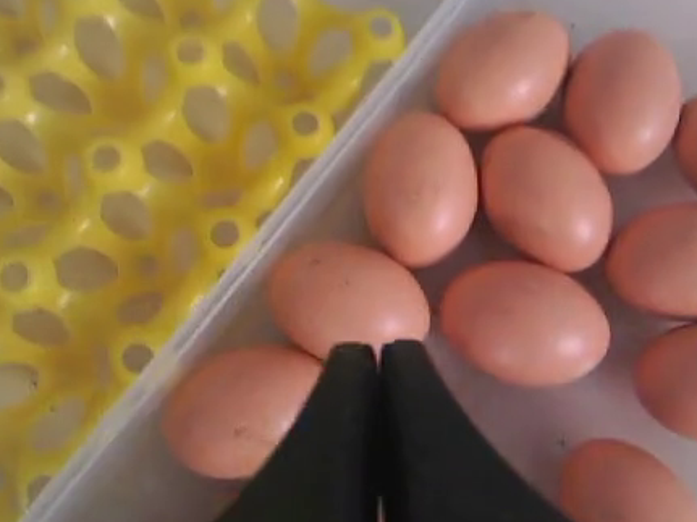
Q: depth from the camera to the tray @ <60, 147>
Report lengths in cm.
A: Looks like 28.9 cm.
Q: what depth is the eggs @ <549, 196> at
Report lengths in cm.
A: Roughly 27.2 cm from the viewpoint.
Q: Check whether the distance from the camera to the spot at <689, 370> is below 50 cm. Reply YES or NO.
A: YES.
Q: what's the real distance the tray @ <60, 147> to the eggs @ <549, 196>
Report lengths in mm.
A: Around 174 mm, point to point.
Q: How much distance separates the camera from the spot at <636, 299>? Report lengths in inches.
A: Roughly 11.2 in.
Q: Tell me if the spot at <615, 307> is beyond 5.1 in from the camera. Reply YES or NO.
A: YES.
